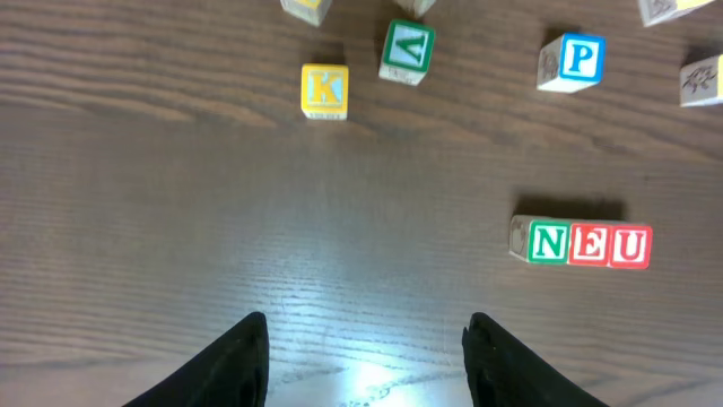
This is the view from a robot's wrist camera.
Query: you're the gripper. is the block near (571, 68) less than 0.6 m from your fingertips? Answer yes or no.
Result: Yes.
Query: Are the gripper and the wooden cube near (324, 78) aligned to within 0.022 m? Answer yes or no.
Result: No.
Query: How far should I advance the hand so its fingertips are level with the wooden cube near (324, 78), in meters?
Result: ~0.179 m.
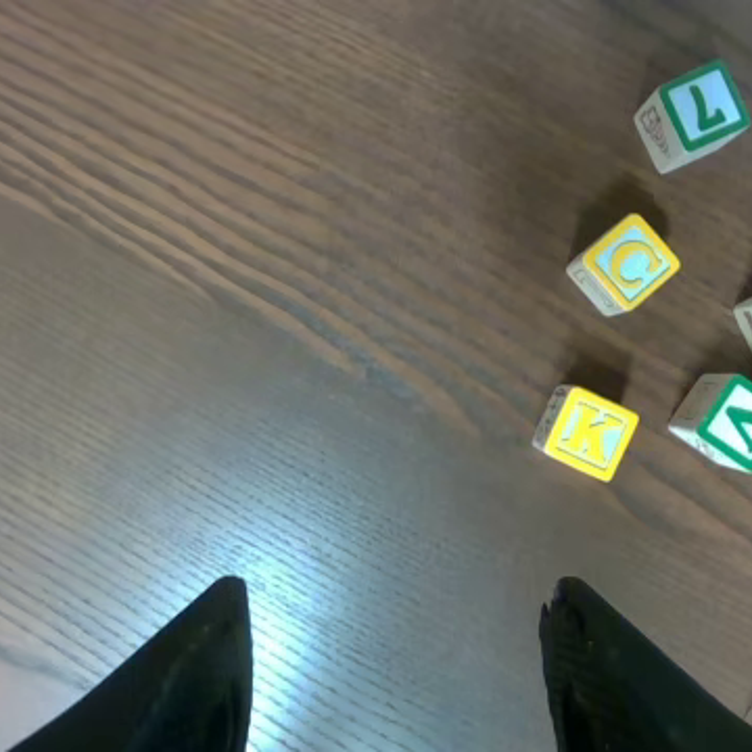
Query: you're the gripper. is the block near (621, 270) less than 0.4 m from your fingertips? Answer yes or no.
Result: Yes.
